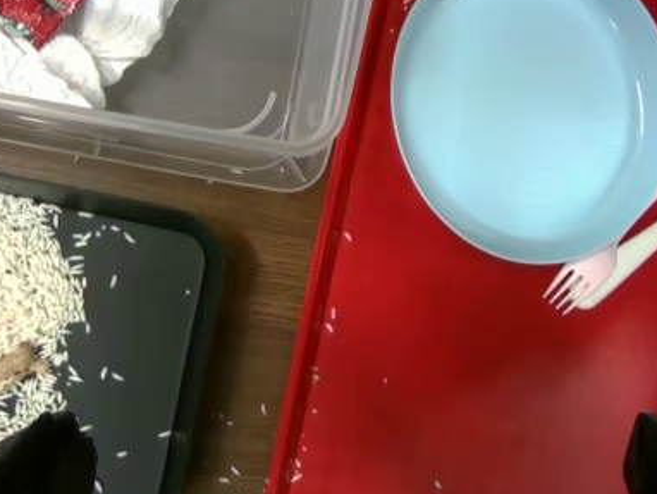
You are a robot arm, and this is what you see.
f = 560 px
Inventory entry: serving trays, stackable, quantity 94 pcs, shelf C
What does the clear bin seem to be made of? Transparent plastic
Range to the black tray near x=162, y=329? ~290mm
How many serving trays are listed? The entry lists 94 pcs of serving trays.
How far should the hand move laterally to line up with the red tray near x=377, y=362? Right 10mm
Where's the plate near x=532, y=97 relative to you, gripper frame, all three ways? Right 104mm, up 4mm, forward 272mm
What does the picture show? A top-down view of a wooden surface with a dark tray of rice-like grains, a clear bin holding cloth, and a red tray with a light blue plate and pale utensils.
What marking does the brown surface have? It has a wood-grain pattern.
